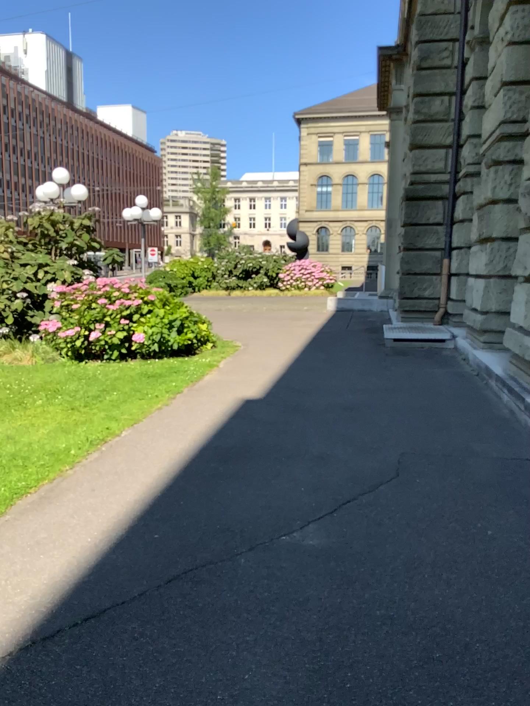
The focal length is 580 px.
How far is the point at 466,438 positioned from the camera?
4805 mm

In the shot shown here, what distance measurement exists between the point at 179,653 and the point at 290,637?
45cm

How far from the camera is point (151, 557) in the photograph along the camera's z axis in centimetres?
296

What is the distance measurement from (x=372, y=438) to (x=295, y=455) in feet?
2.50

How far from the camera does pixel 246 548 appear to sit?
3049 mm

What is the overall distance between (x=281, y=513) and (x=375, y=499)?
632 millimetres

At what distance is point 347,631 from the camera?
2381 millimetres

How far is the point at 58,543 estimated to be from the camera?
3094 mm

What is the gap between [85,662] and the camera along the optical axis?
2207mm

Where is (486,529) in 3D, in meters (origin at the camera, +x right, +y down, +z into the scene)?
(1.24, 1.03, 3.25)

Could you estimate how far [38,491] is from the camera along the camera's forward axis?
375 centimetres

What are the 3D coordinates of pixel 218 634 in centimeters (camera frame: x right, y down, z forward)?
(-19, 118, 237)

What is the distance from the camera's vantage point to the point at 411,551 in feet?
9.88

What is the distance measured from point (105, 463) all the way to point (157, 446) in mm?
503

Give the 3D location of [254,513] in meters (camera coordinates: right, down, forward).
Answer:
(-0.06, 1.01, 3.47)

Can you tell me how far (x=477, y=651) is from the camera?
2.25 meters

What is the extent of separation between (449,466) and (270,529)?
5.35 ft
